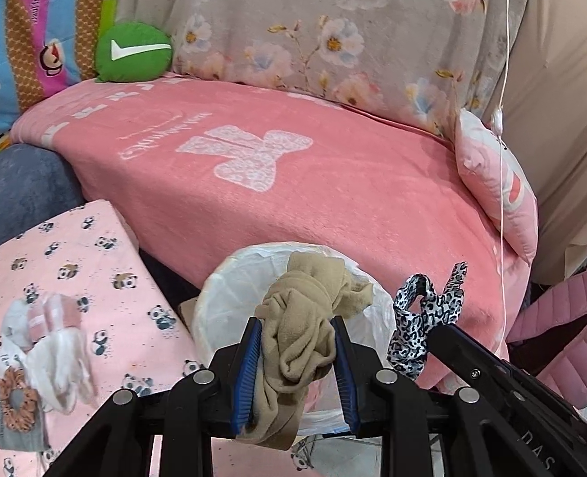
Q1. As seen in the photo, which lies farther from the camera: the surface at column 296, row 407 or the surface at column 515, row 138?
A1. The surface at column 515, row 138

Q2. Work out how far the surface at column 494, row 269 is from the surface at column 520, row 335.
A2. Around 16.2 in

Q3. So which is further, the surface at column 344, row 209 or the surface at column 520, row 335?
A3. The surface at column 520, row 335

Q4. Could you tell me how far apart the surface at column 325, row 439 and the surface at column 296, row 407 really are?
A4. Around 37.2 in

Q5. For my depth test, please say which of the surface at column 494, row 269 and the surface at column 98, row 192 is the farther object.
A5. The surface at column 98, row 192

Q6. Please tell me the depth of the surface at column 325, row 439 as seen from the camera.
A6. Around 31.1 in

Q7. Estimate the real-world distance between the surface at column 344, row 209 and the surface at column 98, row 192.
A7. Around 21.3 in

